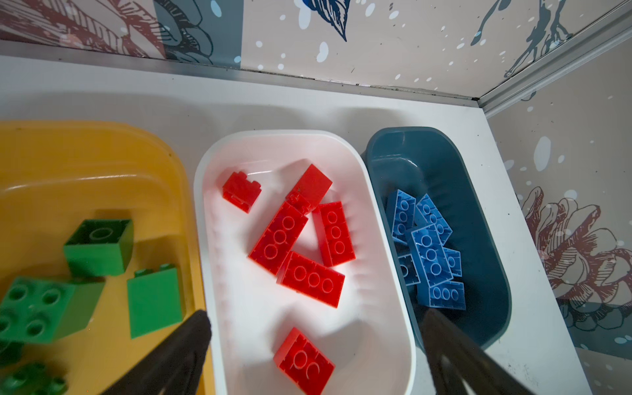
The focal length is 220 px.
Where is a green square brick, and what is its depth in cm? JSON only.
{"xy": [97, 250], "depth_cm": 16.2}
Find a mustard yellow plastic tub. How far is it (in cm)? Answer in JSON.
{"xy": [80, 170], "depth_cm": 18.4}
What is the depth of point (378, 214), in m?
0.226
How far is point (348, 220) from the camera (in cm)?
26.3
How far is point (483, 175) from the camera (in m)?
0.431
